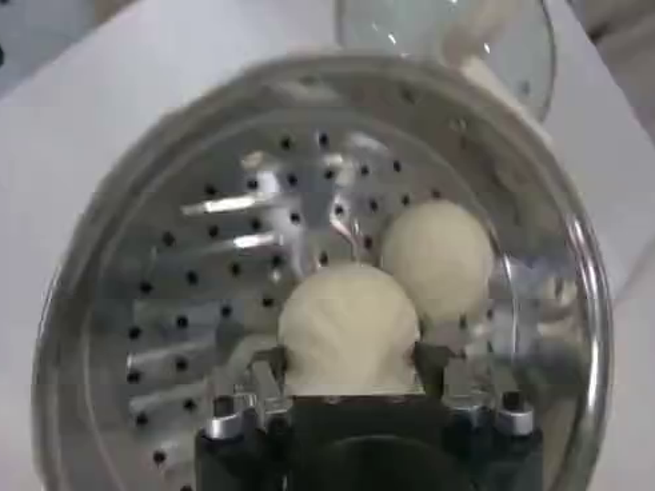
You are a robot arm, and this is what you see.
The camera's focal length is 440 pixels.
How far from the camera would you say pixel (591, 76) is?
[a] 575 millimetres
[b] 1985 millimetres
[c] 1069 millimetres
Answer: a
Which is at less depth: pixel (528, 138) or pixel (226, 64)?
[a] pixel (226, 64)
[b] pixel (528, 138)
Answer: b
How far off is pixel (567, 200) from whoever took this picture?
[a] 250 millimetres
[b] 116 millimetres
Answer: a
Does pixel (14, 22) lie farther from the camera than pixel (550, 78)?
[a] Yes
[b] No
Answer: a
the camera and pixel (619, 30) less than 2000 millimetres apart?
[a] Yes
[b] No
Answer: a
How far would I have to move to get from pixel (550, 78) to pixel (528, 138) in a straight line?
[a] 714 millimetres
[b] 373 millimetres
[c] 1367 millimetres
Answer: b
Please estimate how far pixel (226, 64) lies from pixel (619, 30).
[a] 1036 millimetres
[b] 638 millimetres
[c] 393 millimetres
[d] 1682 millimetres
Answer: a
